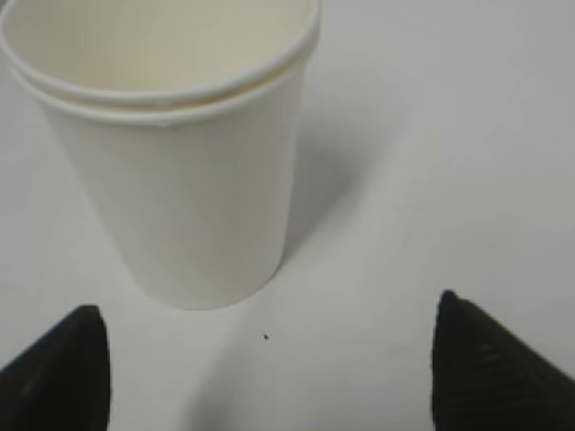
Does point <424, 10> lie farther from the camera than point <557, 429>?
yep
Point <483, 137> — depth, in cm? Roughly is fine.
25 cm
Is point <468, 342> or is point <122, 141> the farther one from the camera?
point <122, 141>
